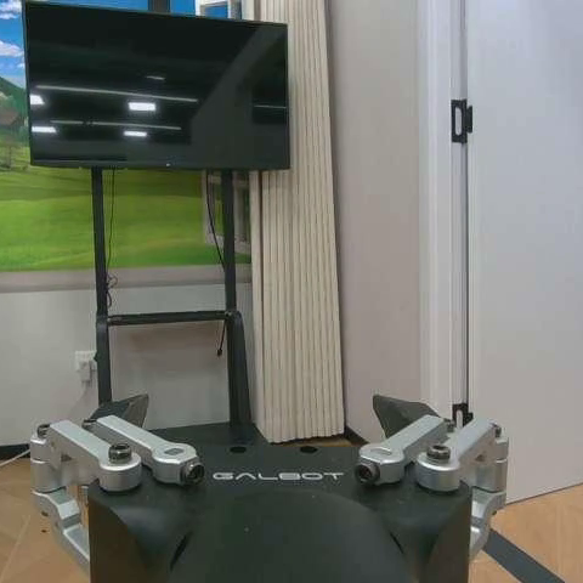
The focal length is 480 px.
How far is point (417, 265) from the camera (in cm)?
150.0
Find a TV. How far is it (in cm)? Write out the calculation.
Location: (157, 86)
Edge pixels: (27, 84), (288, 91)
Size in pixels = √((288 - 27)² + (91 - 84)²) = 261 px
Real size ≈ 94.5 cm
Distance = focal length × real size / size in pixels = 480 × 94.5 / 261 = 173.8 cm
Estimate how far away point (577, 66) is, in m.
1.459
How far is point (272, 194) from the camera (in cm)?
193.7
